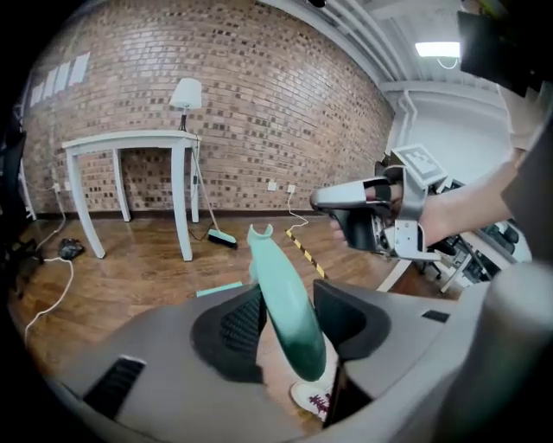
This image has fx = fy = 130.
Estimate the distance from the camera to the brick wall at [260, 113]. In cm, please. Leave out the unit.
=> 94.9
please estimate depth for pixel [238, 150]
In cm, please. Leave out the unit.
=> 104.3
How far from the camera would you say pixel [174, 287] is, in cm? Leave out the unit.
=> 52.0
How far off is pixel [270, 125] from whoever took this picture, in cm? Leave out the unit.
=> 103.7
